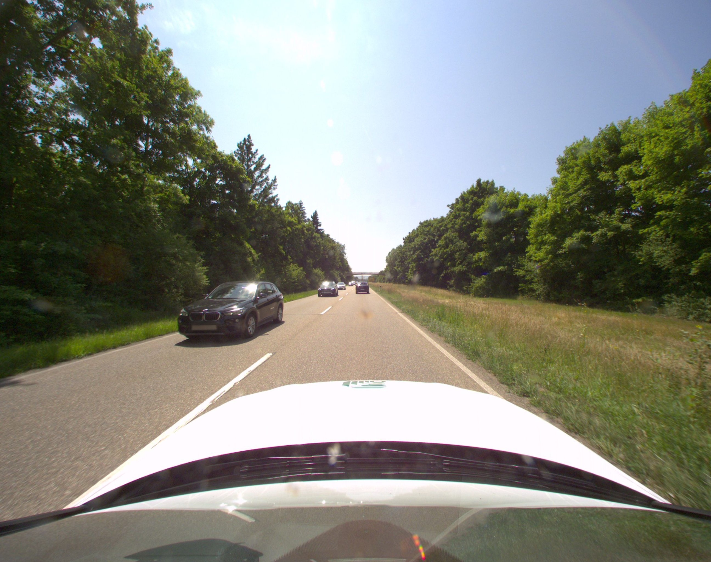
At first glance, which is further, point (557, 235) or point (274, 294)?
point (557, 235)

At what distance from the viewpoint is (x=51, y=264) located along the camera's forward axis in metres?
8.16

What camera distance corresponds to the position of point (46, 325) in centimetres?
766

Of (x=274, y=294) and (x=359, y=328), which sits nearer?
(x=359, y=328)

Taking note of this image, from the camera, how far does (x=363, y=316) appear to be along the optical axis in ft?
38.8

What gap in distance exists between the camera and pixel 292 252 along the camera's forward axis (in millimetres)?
45757

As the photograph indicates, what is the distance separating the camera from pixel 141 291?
42.6ft

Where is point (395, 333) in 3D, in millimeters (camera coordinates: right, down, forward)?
(1019, 1557, 7748)

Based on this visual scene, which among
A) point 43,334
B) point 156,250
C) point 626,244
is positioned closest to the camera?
point 43,334

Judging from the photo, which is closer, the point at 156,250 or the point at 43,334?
the point at 43,334

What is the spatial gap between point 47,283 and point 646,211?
35014mm

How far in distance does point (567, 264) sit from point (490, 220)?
13103mm

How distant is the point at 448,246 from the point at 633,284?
26045 mm

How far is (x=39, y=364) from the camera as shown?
16.5 feet

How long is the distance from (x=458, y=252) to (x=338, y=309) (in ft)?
88.0

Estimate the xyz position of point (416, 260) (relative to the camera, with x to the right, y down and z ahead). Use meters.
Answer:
(11.06, -3.78, 52.51)

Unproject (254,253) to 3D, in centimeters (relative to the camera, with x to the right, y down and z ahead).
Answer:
(-1044, -255, 2608)

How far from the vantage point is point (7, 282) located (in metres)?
7.68

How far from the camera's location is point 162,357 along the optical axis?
18.5 feet

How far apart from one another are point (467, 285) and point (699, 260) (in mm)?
25444

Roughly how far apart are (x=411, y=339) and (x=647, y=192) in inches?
736

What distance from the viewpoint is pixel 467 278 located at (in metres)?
39.1

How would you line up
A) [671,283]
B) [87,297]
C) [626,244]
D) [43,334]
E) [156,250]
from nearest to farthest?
[43,334] → [87,297] → [156,250] → [671,283] → [626,244]
